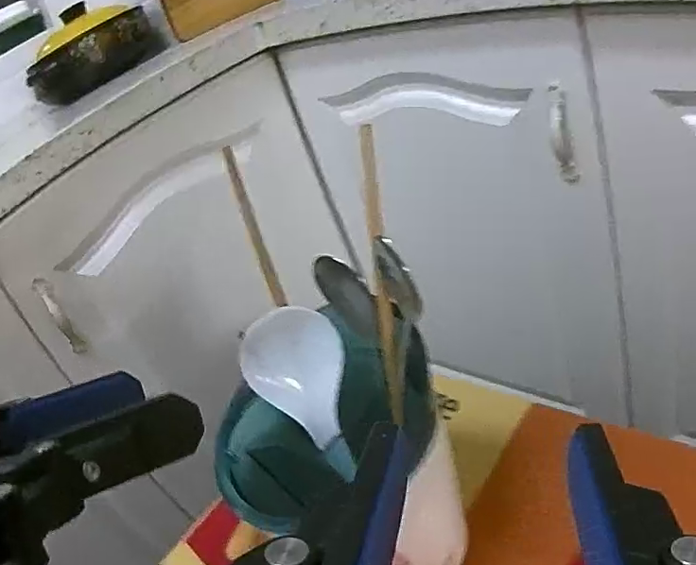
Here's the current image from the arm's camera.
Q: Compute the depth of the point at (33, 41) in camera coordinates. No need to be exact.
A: It's roughly 100 centimeters from the lens.
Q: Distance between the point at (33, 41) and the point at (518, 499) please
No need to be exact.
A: The distance is about 119 centimeters.
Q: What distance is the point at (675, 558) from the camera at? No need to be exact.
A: Approximately 7 centimeters.
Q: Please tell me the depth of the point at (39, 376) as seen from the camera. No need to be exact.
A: Roughly 63 centimeters.
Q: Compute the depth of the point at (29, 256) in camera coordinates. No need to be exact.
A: Close to 60 centimeters.
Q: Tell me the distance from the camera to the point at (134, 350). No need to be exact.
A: It's about 72 centimeters away.
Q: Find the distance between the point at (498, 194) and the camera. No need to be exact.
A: It's about 66 centimeters away.
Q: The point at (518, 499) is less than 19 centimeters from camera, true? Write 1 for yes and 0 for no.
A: 0
